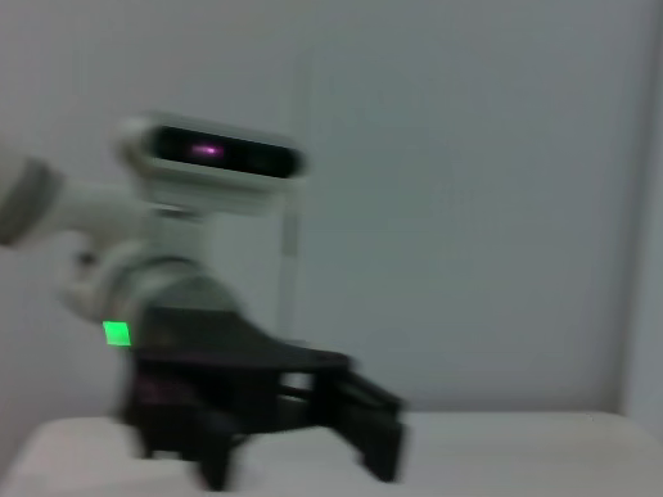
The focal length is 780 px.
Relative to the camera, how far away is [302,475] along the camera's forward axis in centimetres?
62.8

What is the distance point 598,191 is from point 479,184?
131 millimetres

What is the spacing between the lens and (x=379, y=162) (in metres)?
0.770

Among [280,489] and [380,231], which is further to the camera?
[380,231]

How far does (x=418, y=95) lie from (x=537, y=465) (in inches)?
14.28

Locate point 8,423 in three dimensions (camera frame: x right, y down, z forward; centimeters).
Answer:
(-30.9, 16.8, 76.4)

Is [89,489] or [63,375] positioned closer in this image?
[89,489]

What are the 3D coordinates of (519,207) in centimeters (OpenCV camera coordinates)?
(19.6, -4.3, 80.4)

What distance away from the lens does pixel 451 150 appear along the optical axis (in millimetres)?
780

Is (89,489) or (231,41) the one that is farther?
(231,41)

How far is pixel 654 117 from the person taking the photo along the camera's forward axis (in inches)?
31.58

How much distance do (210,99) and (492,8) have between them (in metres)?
0.289

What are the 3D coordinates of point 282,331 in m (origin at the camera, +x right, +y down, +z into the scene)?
(-0.050, 0.084, 0.785)

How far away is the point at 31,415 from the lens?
0.765 meters

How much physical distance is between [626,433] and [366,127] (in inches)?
15.34

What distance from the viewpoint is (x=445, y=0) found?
0.750 meters

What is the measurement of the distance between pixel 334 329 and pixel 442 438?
6.12 inches

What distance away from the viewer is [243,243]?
2.501ft

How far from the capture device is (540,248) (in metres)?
0.816

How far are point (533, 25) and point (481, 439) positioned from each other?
0.408 m

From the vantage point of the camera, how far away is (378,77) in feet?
2.473
